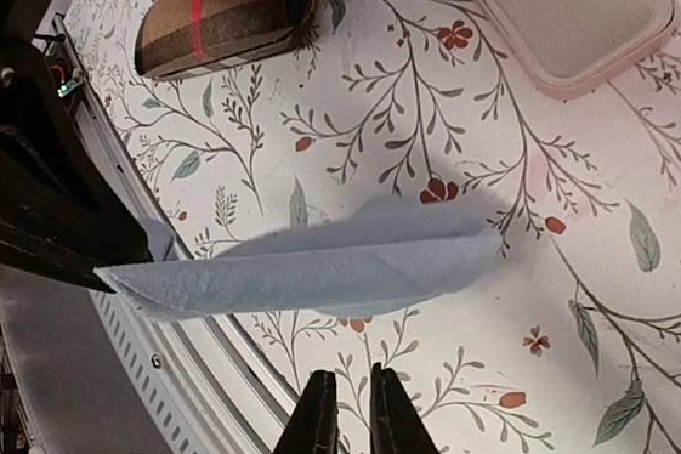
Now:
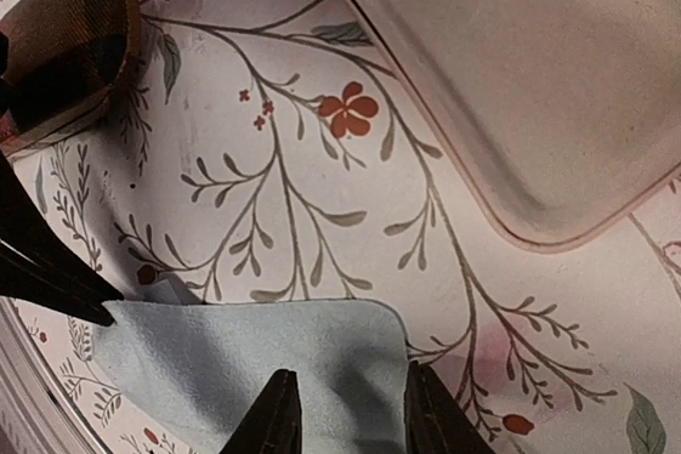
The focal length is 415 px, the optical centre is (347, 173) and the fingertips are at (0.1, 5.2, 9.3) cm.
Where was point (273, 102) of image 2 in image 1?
[410, 31]
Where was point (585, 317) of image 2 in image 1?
[593, 149]
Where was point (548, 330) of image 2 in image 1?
[571, 157]
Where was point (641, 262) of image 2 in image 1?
[625, 117]
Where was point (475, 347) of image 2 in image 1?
[526, 168]
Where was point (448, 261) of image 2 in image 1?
[510, 114]
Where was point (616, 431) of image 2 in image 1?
[622, 234]
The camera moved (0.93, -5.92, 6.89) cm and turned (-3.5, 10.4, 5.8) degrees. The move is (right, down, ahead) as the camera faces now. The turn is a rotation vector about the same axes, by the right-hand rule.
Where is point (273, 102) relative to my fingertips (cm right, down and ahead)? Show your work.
In image 1: (410, 31)
Lens distortion: too large to triangulate
Depth by eye ~ 11.5 cm
Right of the camera = (x - centre x) * depth / focal length = (273 - 347) * 11.5 / 415 = -2.1 cm
Down from the camera = (y - centre y) * depth / focal length = (102 - 173) * 11.5 / 415 = -2.0 cm
From the fingertips = (right, down, depth) - fingertips = (-2.1, -2.0, 11.5) - (0.1, 5.2, 9.3) = (-2.2, -7.2, 2.2) cm
Between the fingers? no
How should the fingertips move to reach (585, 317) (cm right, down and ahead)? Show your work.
In image 1: (593, 149)
Lens distortion: too large to triangulate
Depth by eye ~ 8.2 cm
Right of the camera ~ 5.6 cm
Down from the camera ~ 3.3 cm
From the fingertips = (right, down, depth) - fingertips = (5.6, 3.3, 8.2) - (0.1, 5.2, 9.3) = (5.5, -1.9, -1.1) cm
Between the fingers? no
